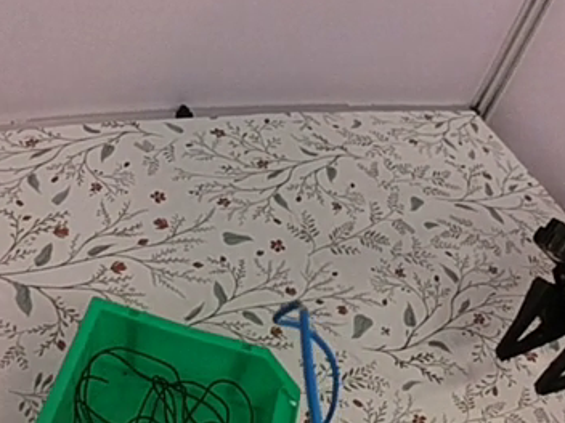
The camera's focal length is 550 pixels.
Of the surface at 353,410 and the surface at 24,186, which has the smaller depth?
The surface at 353,410
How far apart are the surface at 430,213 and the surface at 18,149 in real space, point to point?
0.520 m
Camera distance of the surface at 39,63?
0.601 m
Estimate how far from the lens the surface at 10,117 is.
0.634 m
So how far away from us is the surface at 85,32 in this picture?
0.598 m
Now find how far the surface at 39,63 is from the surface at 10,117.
0.086 m
